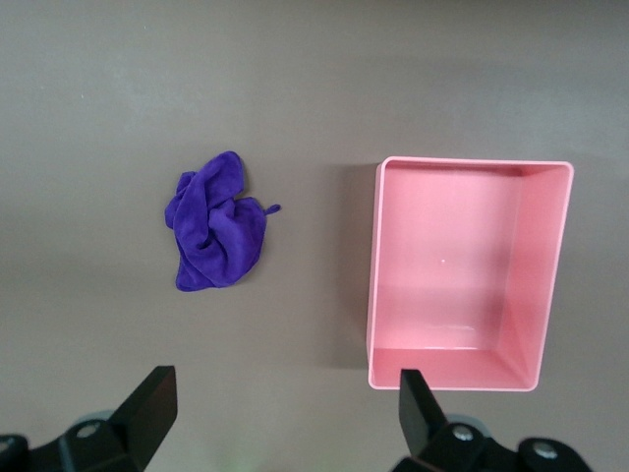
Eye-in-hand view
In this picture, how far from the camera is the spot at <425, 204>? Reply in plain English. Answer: It's about 577 millimeters away.
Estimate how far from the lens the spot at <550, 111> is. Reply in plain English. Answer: It's 549 millimeters away.
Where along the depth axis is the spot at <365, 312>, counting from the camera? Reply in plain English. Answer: 615 millimeters, roughly.
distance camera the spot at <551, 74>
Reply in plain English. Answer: It's roughly 539 millimeters from the lens.
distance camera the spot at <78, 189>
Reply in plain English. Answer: Around 573 millimeters.
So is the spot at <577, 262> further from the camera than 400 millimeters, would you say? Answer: Yes.
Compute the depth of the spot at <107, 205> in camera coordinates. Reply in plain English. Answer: 578 millimeters or so.
